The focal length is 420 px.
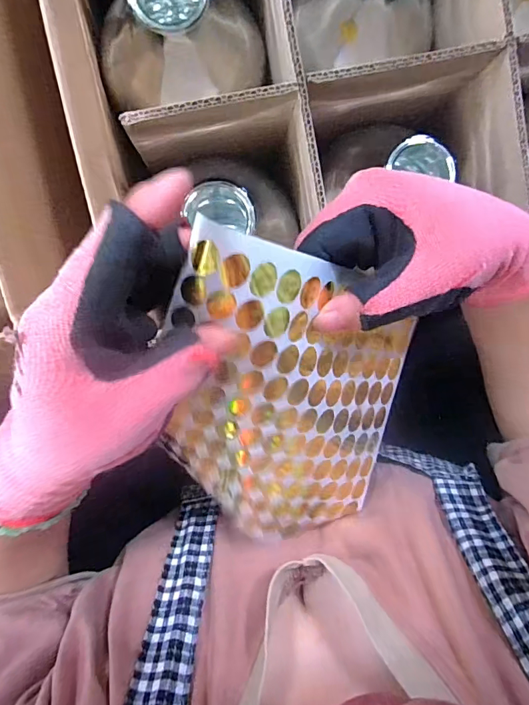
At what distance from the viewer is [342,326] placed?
195 millimetres

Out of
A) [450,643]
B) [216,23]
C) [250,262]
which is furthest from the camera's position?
[216,23]

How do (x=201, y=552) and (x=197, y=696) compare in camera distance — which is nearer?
(x=197, y=696)

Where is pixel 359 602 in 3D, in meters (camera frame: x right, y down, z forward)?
(0.049, 0.129, 0.220)

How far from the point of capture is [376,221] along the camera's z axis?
18.1 centimetres

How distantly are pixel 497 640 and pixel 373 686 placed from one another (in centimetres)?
6.6

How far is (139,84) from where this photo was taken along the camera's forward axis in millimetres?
331

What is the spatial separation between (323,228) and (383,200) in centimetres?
2.7

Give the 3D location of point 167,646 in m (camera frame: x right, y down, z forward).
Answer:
(-0.050, 0.153, 0.220)

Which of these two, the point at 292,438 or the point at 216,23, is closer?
the point at 292,438

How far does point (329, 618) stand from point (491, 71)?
0.384 metres

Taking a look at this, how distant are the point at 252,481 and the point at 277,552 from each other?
76mm

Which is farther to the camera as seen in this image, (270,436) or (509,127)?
(509,127)

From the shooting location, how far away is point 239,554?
0.273 m

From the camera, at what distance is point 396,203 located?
17.9 cm

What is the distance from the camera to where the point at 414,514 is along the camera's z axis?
10.14 inches

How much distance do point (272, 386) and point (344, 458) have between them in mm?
79

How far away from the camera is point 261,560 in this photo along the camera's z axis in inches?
10.70

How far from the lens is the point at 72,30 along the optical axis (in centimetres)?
28.1

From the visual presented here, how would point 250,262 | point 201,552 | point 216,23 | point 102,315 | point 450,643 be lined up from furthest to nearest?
1. point 216,23
2. point 201,552
3. point 450,643
4. point 250,262
5. point 102,315

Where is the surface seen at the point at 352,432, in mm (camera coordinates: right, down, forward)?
(51, 46, 246)

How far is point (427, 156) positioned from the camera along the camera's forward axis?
0.282m

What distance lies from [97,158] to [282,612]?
0.312 m
